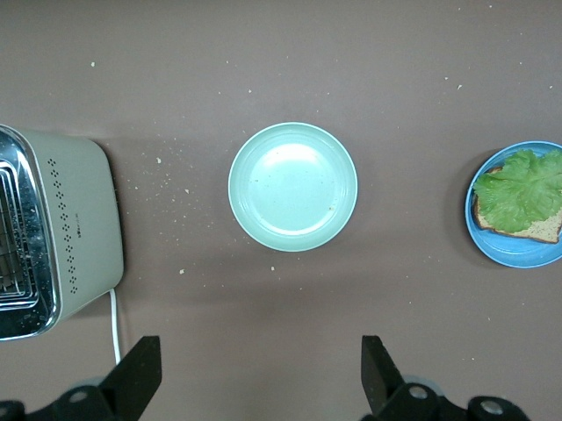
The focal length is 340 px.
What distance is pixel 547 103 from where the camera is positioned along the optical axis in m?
0.519

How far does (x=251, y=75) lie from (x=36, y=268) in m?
0.382

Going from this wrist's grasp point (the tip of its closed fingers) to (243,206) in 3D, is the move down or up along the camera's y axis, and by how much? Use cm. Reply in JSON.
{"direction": "up", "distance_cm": 7.4}

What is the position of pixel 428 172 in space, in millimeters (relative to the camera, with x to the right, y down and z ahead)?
(229, -66, 534)

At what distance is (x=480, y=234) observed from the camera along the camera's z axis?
534mm

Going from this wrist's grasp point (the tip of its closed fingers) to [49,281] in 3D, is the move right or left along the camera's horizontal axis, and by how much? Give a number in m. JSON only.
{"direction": "left", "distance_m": 0.253}

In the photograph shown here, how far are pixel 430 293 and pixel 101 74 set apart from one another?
629 millimetres

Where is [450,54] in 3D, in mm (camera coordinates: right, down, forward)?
(252, -242, 511)

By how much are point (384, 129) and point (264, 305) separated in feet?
1.123

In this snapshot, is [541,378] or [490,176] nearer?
[490,176]

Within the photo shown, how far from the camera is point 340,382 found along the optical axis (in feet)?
1.907

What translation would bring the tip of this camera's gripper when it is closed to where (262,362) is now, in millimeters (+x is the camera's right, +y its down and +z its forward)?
(-25, 191, 414)

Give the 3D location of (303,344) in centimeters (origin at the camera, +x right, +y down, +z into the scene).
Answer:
(3.3, 21.9, 57.3)

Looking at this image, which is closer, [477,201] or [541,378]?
[477,201]

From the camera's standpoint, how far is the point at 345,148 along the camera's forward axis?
1.742 ft

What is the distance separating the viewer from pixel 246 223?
0.531 meters

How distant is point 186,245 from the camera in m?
0.554

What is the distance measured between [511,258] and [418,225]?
0.506ft

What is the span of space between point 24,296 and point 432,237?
1.838 feet

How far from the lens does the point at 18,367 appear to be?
58.4cm

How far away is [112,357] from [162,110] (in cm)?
42.4

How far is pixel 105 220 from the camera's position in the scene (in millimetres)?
493

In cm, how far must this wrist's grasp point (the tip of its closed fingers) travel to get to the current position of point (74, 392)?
8.2

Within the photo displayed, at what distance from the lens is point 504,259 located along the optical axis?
20.98 inches

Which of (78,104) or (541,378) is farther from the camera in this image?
(541,378)
